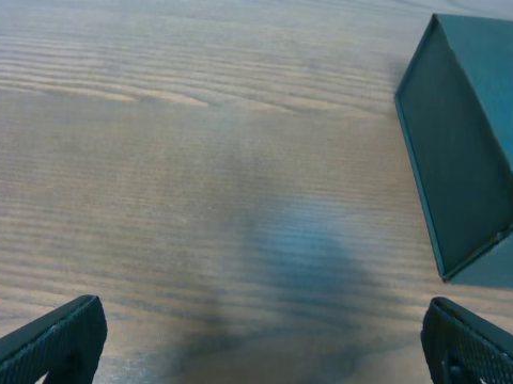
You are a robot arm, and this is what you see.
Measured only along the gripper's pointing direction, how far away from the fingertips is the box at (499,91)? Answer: 14.1 cm
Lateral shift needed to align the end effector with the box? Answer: right by 14.3 cm
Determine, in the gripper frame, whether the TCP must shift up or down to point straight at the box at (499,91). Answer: up
